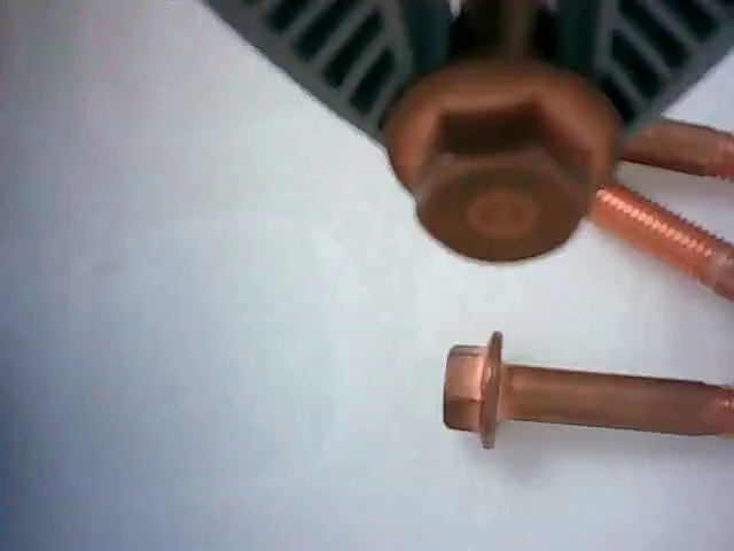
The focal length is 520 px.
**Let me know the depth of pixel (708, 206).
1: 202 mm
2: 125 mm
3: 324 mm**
1

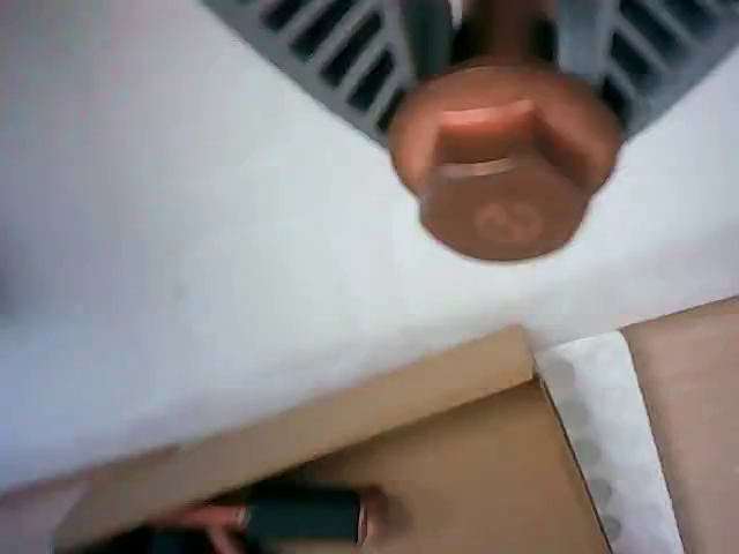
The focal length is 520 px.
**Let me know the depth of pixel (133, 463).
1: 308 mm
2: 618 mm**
1

